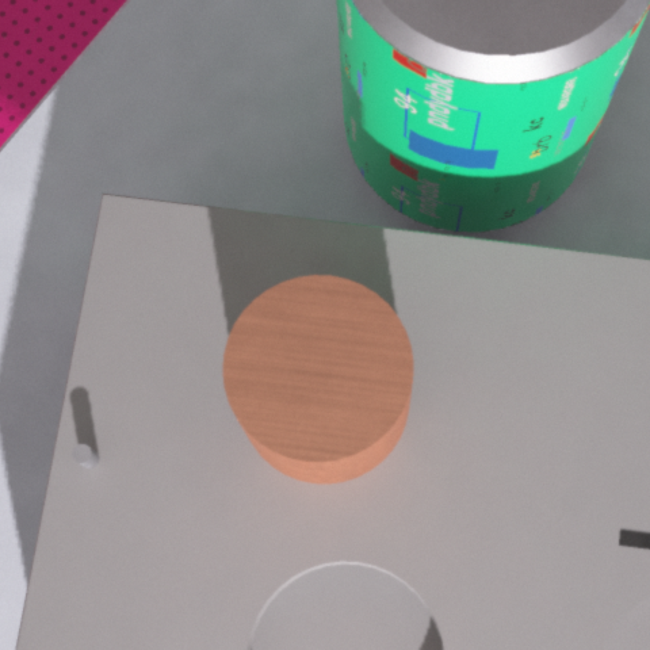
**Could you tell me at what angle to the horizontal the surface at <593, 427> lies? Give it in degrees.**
0°

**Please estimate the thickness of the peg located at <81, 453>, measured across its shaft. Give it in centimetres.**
0.4 cm

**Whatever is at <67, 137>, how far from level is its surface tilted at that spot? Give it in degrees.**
0°

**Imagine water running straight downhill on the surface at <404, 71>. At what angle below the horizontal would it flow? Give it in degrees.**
90°

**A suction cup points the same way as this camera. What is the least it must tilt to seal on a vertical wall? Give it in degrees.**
76°

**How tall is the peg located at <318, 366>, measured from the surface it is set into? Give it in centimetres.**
3.6 cm

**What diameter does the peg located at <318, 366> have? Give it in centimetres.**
4.0 cm

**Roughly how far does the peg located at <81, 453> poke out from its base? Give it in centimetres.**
0.9 cm

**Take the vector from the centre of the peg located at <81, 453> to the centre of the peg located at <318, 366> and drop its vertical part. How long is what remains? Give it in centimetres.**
5.6 cm

